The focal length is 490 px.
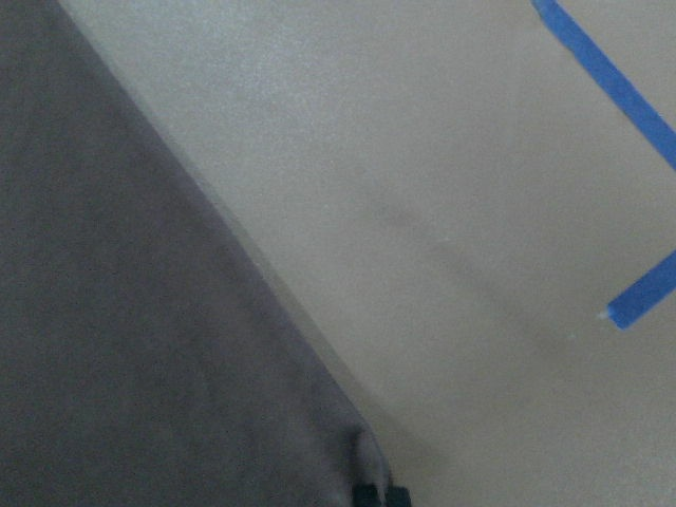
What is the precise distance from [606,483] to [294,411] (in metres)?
0.105

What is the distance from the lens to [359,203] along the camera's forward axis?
178 millimetres

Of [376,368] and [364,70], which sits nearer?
[376,368]

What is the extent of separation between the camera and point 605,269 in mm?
171

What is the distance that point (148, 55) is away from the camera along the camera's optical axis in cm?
19.1

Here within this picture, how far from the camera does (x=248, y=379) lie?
0.547 ft

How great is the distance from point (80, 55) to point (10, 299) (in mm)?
97

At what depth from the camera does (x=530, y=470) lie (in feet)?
0.524

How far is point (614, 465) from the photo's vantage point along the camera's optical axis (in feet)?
0.523

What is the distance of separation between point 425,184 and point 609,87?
0.261ft

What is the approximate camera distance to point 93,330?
171 mm

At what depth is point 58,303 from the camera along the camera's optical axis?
0.173m

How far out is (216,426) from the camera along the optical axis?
164mm

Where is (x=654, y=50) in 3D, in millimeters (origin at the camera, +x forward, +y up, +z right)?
(185, 77, 120)

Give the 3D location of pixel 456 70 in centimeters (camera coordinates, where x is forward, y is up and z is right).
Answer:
(18.6, 6.9, 4.5)

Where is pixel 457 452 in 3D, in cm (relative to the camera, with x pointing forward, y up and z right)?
(16.1, -6.6, 3.9)

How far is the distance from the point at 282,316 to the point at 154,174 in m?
0.071

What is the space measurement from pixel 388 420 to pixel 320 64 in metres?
0.133

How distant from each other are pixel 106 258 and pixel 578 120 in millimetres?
180
